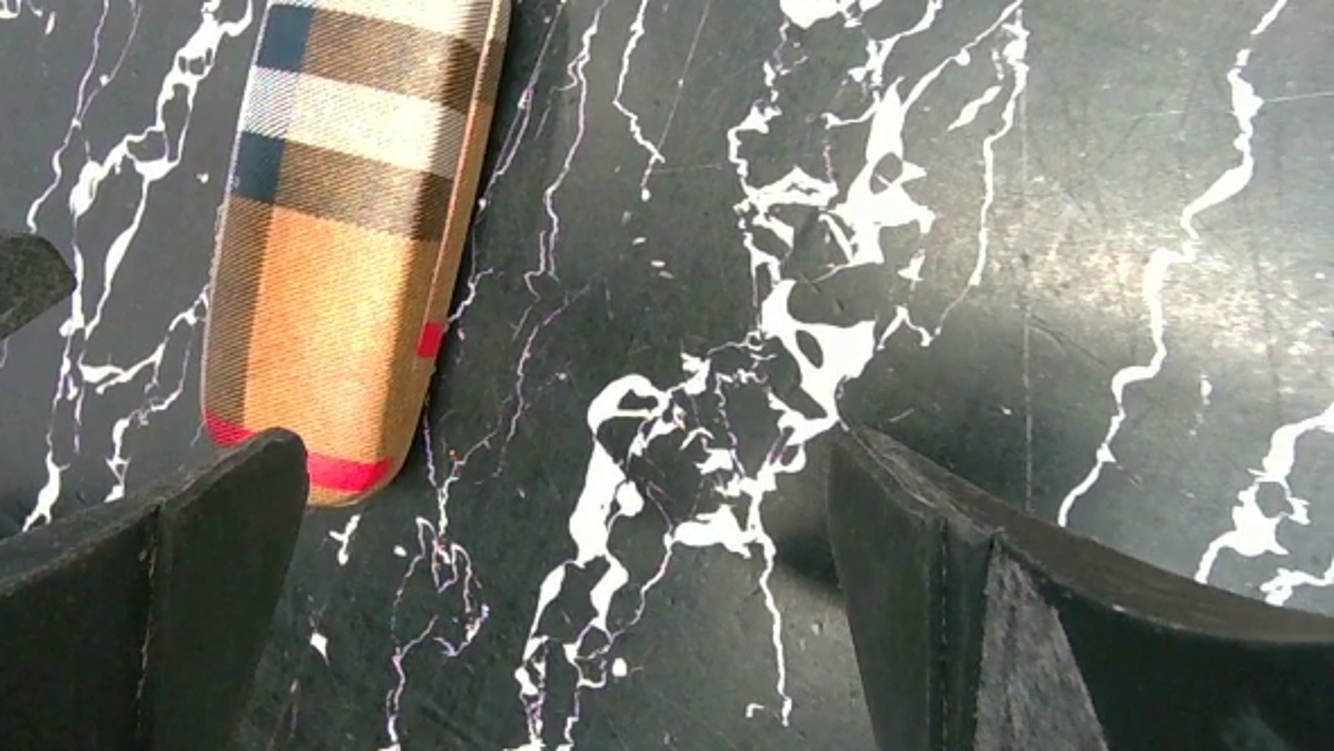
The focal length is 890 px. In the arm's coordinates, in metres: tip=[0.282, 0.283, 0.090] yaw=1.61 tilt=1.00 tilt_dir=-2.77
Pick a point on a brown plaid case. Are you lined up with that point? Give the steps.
Brown plaid case: at (367, 109)
Where the gripper would land, going straight down: (709, 424)
Offset right in the image: about -0.072 m
Offset up in the image: about 0.077 m
Image right, in the arm's axes = (cos(yaw), sin(yaw)) = (cos(1.61), sin(1.61)) = (-0.039, 0.999)
Image up, in the arm's axes = (-sin(yaw), cos(yaw)) = (-0.999, -0.039)
Move = offset right * image right + offset up * image up = -0.072 * (-0.039, 0.999) + 0.077 * (-0.999, -0.039) = (-0.074, -0.075) m
Goal = tip + move = (0.282, 0.283) + (-0.074, -0.075) = (0.208, 0.208) m
Length of the move = sqrt((-0.074)^2 + (-0.075)^2) = 0.105 m
Lined up (within 0.02 m)? 0.105 >= 0.02, so no
